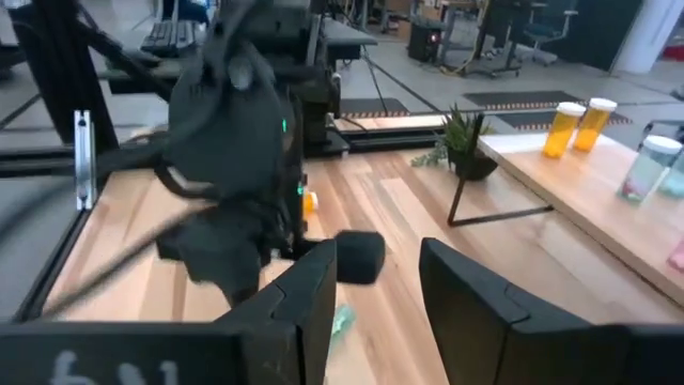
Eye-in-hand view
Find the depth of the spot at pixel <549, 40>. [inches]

Around 189.9 inches.

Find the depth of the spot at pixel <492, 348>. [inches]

Around 2.5 inches.

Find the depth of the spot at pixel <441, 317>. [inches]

Around 3.4 inches.

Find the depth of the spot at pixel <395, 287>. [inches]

Around 16.7 inches.

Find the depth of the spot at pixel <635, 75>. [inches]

Around 195.2 inches.

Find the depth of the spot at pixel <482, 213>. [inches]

Around 22.5 inches.

